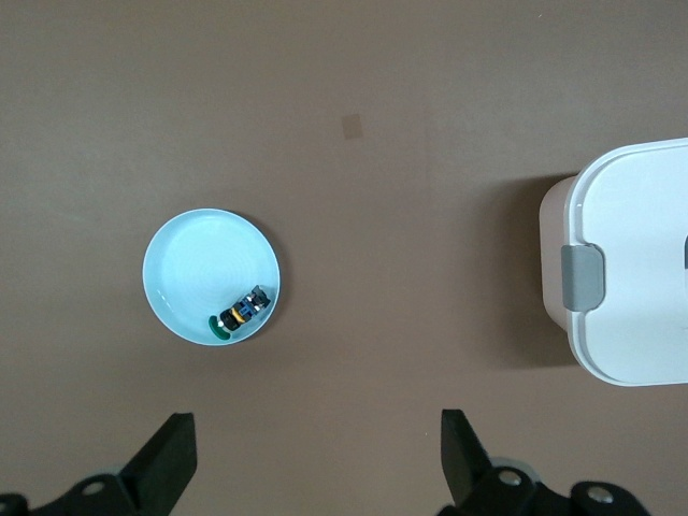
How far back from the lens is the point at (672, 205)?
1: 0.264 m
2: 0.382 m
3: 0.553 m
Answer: 2: 0.382 m
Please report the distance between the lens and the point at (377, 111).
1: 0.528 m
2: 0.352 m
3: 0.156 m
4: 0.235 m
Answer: 1: 0.528 m
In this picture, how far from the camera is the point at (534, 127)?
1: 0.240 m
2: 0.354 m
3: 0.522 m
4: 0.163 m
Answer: 3: 0.522 m
